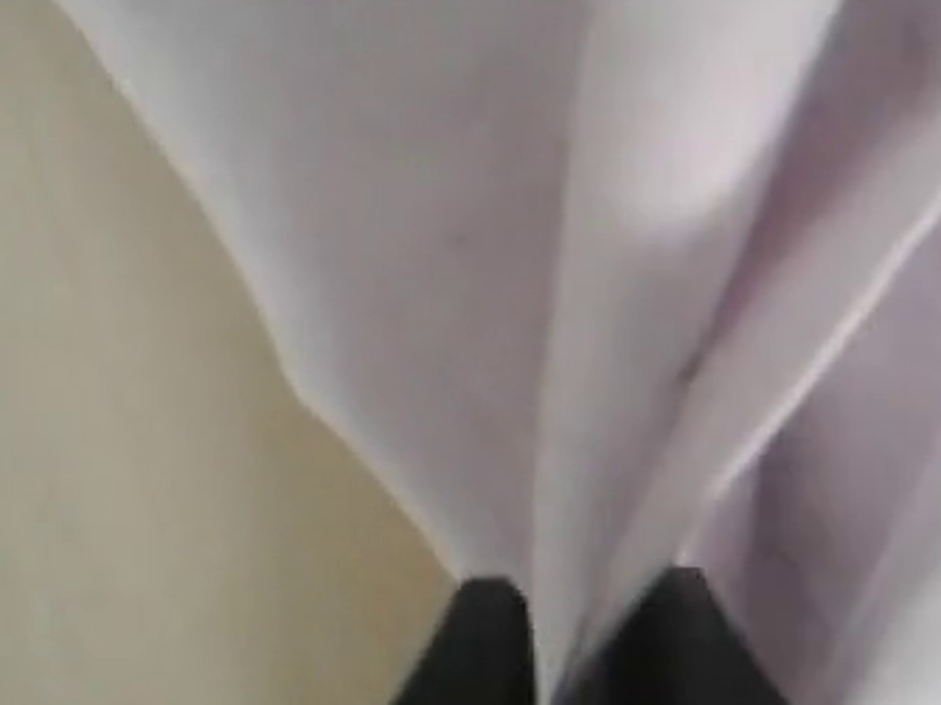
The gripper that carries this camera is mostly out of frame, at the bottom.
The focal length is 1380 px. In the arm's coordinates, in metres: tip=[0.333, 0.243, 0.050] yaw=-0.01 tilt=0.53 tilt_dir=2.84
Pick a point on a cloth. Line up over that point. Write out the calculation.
Cloth: at (726, 119)
Where the gripper would land: (709, 550)
Offset right in the image: about -0.002 m
Offset up in the image: about 0.046 m
Image right, in the arm's axes = (cos(yaw), sin(yaw)) = (cos(-0.01), sin(-0.01)) = (1.000, -0.010)
Image up, in the arm's axes = (-sin(yaw), cos(yaw)) = (0.010, 1.000)
Move = offset right * image right + offset up * image up = -0.002 * (1.000, -0.010) + 0.046 * (0.010, 1.000) = (-0.002, 0.046) m
Target = tip + move = (0.333, 0.243) + (-0.002, 0.046) = (0.331, 0.289) m
Length of the move = sqrt((-0.002)^2 + 0.046^2) = 0.046 m
Lined up to begin with (within 0.02 m)? 0.046 >= 0.02, so no
